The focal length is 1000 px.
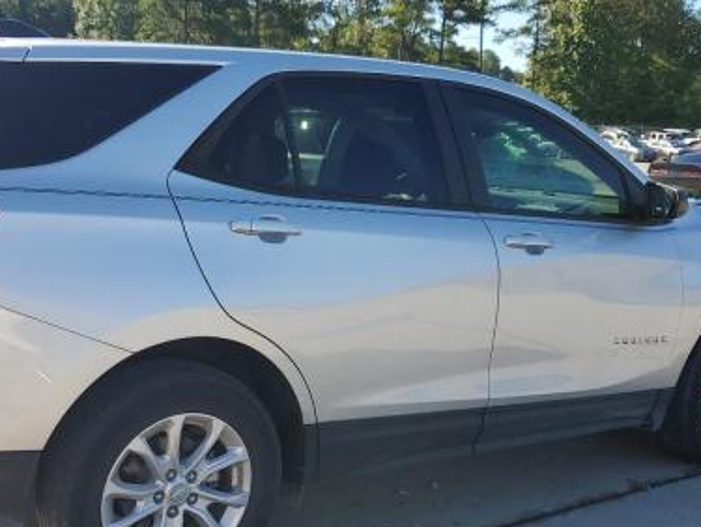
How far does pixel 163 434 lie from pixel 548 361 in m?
1.75

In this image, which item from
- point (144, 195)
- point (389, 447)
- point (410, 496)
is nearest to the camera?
point (144, 195)

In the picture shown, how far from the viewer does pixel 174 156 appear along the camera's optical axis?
319 cm

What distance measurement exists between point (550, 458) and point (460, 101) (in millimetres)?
1946

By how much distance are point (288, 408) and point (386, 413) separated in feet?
1.32

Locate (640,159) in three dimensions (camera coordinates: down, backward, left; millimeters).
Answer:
(-3462, -34573, -9731)

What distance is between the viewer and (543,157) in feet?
14.1

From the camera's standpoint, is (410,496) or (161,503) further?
(410,496)

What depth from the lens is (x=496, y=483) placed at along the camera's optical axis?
460 centimetres

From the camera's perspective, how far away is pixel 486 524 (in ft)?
13.4

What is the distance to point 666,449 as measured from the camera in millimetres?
5049

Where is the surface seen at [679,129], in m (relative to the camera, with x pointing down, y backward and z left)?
(-9.93, -77.18, -24.56)

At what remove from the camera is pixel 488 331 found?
389 centimetres

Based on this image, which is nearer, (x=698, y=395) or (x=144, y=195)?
(x=144, y=195)

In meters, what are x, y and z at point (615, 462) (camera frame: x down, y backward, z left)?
(0.99, -4.99, -1.32)

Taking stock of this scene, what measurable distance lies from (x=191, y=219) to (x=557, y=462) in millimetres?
2622

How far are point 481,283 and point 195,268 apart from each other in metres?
1.23

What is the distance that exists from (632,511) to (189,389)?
2239 millimetres

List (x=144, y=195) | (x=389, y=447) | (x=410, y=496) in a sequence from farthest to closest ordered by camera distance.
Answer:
(x=410, y=496), (x=389, y=447), (x=144, y=195)

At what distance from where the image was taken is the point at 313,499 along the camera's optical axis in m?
4.26

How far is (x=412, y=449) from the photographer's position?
3763mm

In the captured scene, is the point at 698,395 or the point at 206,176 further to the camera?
the point at 698,395

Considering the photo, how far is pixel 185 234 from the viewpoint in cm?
309
